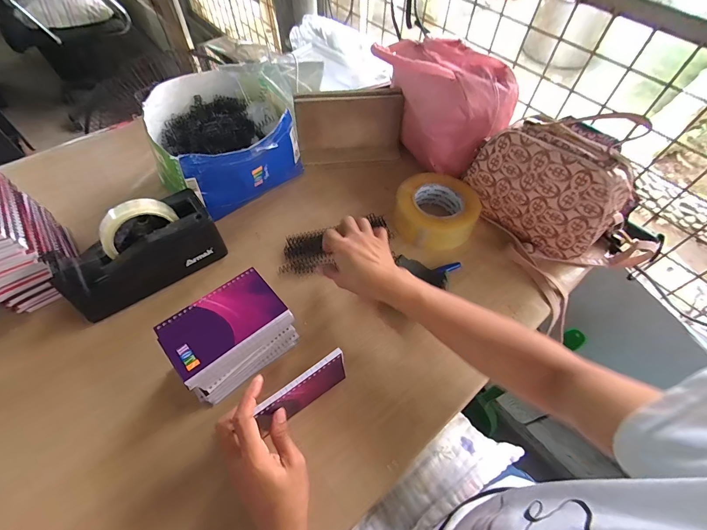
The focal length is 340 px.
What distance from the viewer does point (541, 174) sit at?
0.489 meters

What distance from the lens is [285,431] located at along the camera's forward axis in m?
0.351

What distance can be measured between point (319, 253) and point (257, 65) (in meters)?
0.514

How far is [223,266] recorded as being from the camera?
520 mm

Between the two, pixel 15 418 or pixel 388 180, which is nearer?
pixel 15 418

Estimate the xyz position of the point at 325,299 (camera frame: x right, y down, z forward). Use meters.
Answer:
(-0.040, 0.051, 0.491)

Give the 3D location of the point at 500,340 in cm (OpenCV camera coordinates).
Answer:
(15.7, 8.1, 36.0)

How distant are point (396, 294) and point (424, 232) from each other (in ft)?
0.582

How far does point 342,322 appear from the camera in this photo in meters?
0.472

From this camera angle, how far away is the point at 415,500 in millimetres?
499

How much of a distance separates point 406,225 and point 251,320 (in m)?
0.296

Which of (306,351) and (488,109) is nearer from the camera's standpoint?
(306,351)

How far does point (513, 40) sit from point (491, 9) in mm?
67

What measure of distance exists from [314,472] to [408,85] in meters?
0.604

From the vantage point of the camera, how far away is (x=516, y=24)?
57.1cm

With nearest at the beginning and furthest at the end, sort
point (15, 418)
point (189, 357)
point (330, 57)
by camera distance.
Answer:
point (189, 357)
point (15, 418)
point (330, 57)

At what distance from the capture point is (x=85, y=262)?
1.464ft

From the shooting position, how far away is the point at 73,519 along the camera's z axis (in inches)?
13.99

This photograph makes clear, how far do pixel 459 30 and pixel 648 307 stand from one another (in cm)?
65.5

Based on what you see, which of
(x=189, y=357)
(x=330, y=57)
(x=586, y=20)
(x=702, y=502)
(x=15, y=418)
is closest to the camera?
(x=702, y=502)

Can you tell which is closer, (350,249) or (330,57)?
(350,249)

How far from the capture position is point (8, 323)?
0.469 metres

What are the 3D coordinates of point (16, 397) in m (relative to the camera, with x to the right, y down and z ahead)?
(-0.429, 0.169, 0.430)
